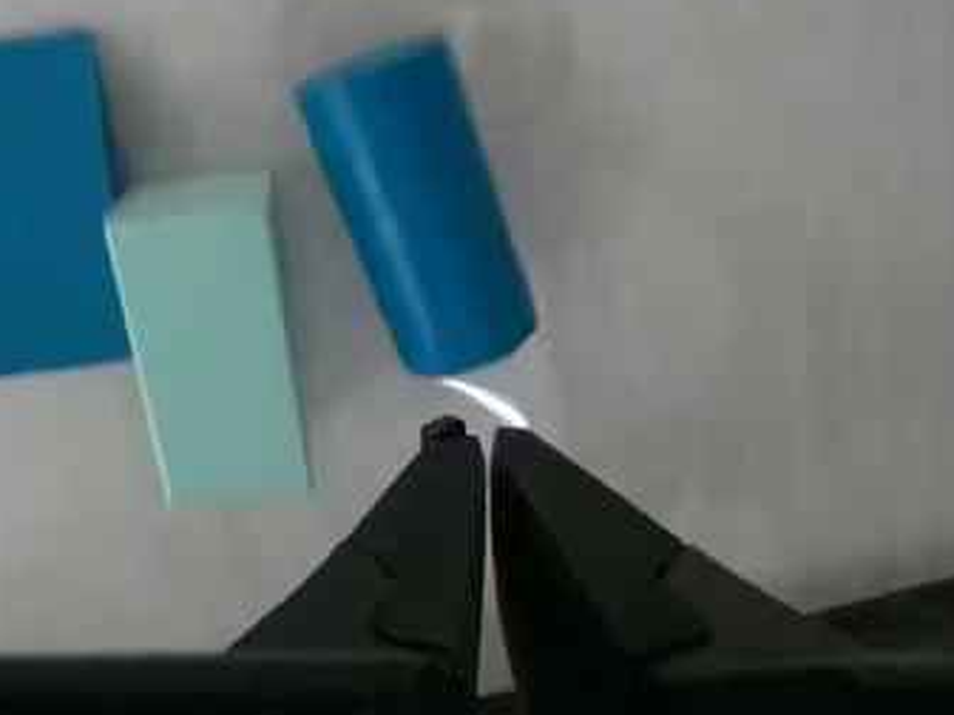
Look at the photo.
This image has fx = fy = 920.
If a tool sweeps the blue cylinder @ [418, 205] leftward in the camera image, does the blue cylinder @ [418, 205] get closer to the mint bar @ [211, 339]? yes
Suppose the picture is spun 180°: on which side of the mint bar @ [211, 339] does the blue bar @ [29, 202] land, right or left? right
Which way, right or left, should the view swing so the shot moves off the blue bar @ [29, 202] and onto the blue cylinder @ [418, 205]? right
